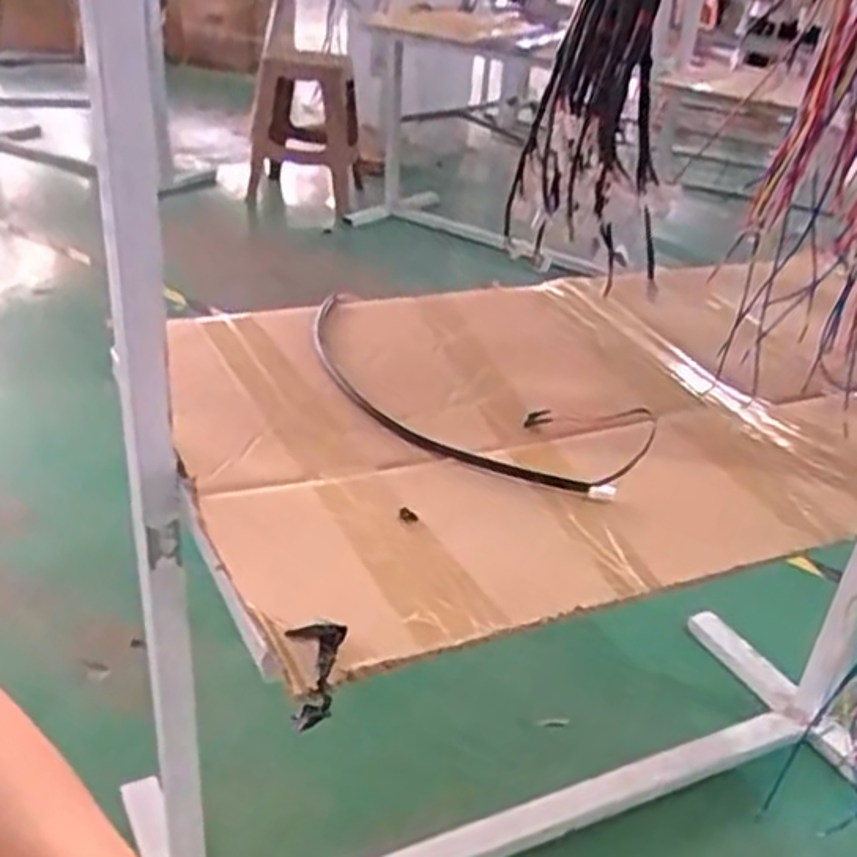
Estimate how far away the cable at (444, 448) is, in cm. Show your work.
Opposite edges: (313, 334), (646, 457)
Real size ≈ 30.6 cm
Size in pixels = √((646 − 313)² + (457 − 334)²) = 355 px
Focal length ≈ 960 px
Depth = focal length × real size ÷ size in pixels = 960 × 30.6 ÷ 355 = 82.7 cm
